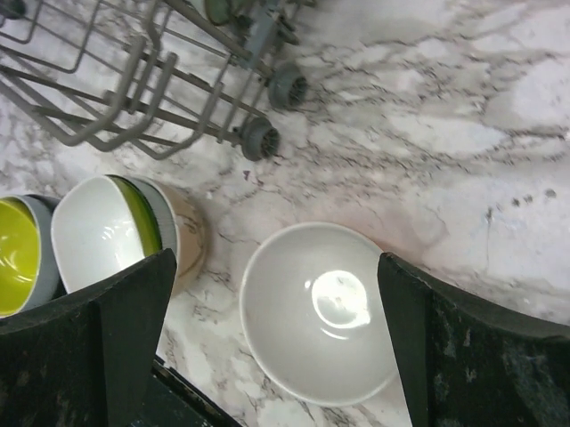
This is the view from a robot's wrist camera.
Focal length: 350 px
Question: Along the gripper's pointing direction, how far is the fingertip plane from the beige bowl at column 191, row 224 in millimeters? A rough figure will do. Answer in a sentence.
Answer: I'd say 97 mm.

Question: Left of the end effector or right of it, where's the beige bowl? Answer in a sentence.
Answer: I'd say left.

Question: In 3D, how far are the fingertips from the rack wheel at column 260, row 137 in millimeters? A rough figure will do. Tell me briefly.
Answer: 148 mm from the fingertips.

